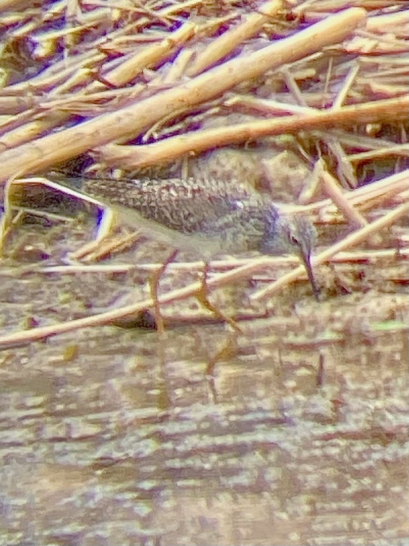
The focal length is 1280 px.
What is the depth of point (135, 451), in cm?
85.0
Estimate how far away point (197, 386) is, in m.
0.893
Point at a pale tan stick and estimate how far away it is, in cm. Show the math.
Position in the image: (145, 58)
Edges: (89, 91), (194, 27)
Size in pixels = sqrt((194 - 89)^2 + (91 - 27)^2) = 123 px
Real size ≈ 9.6 cm
Distance from the camera = focal length * real size / size in pixels = 1280 * 9.6 / 123 = 99.9 cm
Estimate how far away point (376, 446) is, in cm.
86.1
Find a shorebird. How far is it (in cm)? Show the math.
Position in the image: (206, 215)
Edges: (66, 182), (313, 241)
Size in pixels = sqrt((313 - 66)^2 + (241 - 182)^2) = 254 px
Real size ≈ 19.2 cm
Distance from the camera = focal length * real size / size in pixels = 1280 * 19.2 / 254 = 96.8 cm
